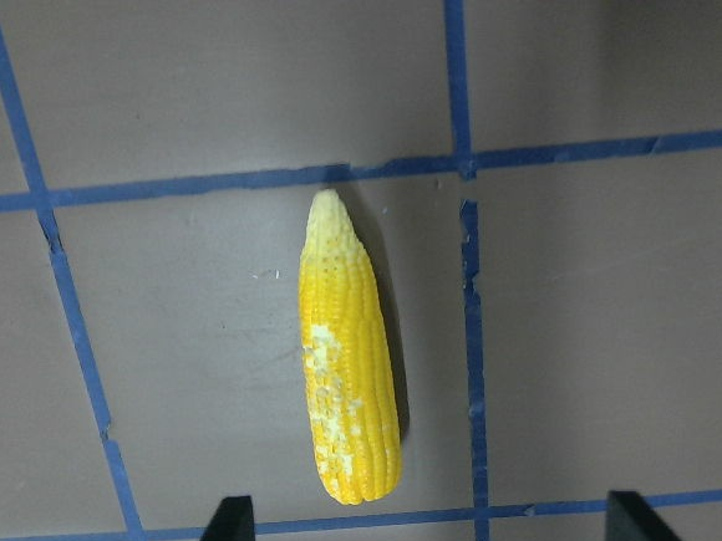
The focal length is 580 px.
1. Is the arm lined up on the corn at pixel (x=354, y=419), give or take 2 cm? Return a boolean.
false
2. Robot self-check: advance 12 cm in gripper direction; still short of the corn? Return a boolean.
true
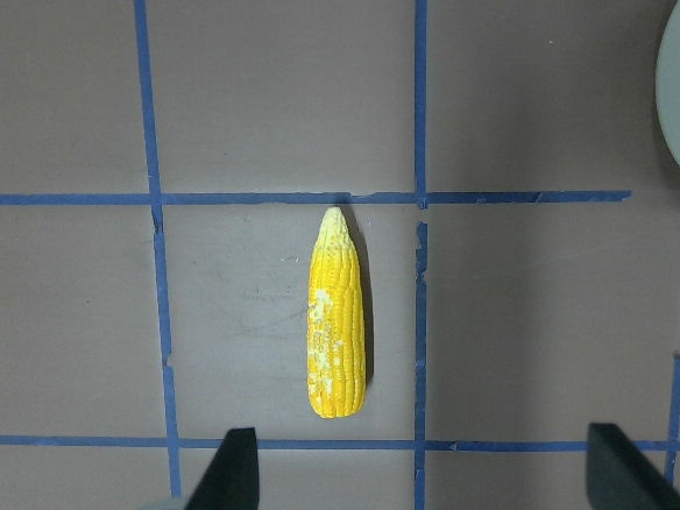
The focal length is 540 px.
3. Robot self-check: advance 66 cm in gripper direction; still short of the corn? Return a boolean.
false
